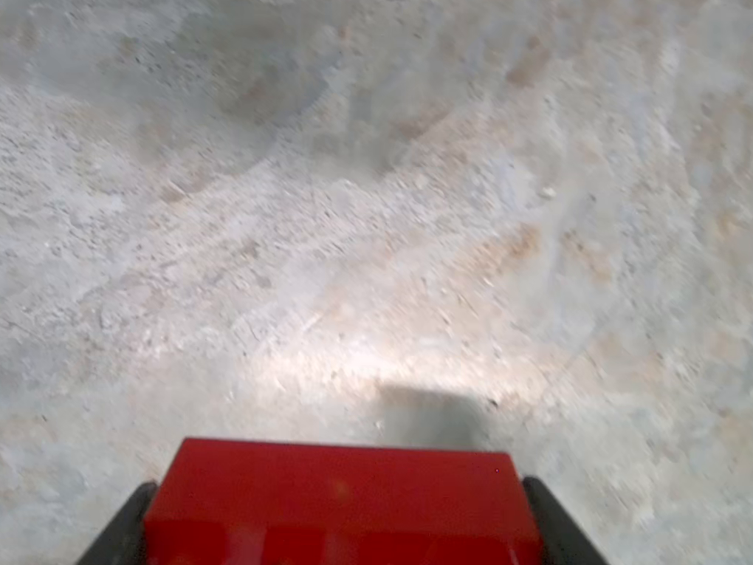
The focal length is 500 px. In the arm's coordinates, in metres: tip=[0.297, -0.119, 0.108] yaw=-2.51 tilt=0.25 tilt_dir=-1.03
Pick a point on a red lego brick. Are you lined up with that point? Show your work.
Red lego brick: at (311, 548)
Where the gripper would land: (340, 499)
Offset right in the image: about -0.005 m
Offset up in the image: about 0.007 m, ignoring height (the point only appears below the landing spot because of the viewpoint)
Image right, in the arm's axes = (cos(yaw), sin(yaw)) = (cos(-2.51), sin(-2.51)) = (-0.807, -0.590)
Image up, in the arm's axes = (-sin(yaw), cos(yaw)) = (0.590, -0.807)
Move = offset right * image right + offset up * image up = -0.005 * (-0.807, -0.590) + 0.007 * (0.590, -0.807) = (0.008, -0.003) m
Goal = tip + move = (0.297, -0.119) + (0.008, -0.003) = (0.305, -0.122) m
Length of the move = sqrt(0.008^2 + (-0.003)^2) = 0.009 m
Lined up (within 0.02 m)? 0.009 < 0.02, so yes
